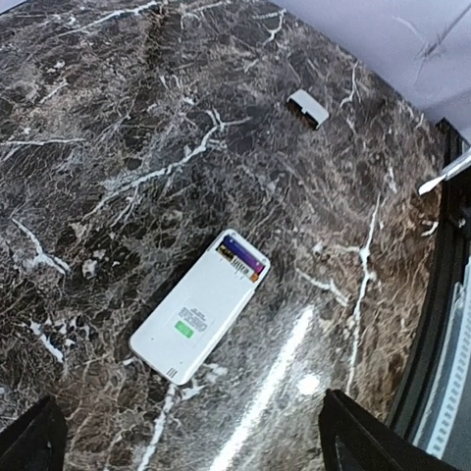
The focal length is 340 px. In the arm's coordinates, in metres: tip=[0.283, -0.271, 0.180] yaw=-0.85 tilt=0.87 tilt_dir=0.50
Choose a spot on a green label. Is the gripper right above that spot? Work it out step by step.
Green label: at (180, 326)
Going straight down, the gripper lands at: (139, 394)
Error right in the picture ≈ 0.028 m
Error up in the picture ≈ 0.054 m
Picture right, in the arm's axes = (cos(yaw), sin(yaw)) = (cos(-0.85), sin(-0.85)) = (0.660, -0.751)
Picture up, in the arm's axes = (-sin(yaw), cos(yaw)) = (0.751, 0.660)
Move = error right × picture right + error up × picture up = 0.028 × (0.660, -0.751) + 0.054 × (0.751, 0.660) = (0.059, 0.015) m
Target = tip + move = (0.283, -0.271) + (0.059, 0.015) = (0.342, -0.256) m
Length of the move = √(0.059² + 0.015²) = 0.061 m
Lined up (within 0.02 m)? 0.061 ≥ 0.02, so no
